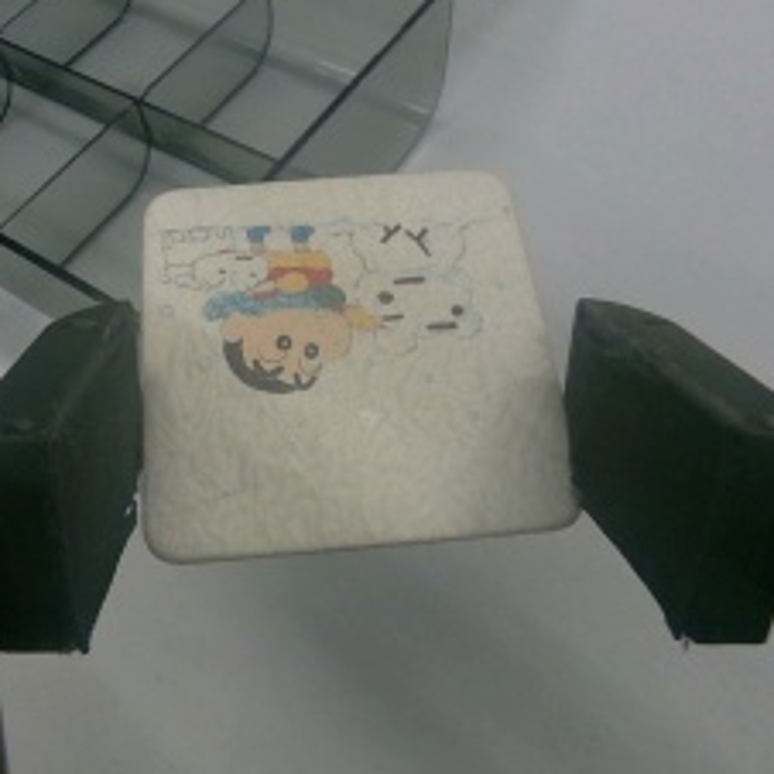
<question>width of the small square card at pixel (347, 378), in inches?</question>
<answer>Just about 2.0 in.</answer>
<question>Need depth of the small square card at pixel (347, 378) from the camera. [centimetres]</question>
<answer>About 9.5 cm from the camera.</answer>
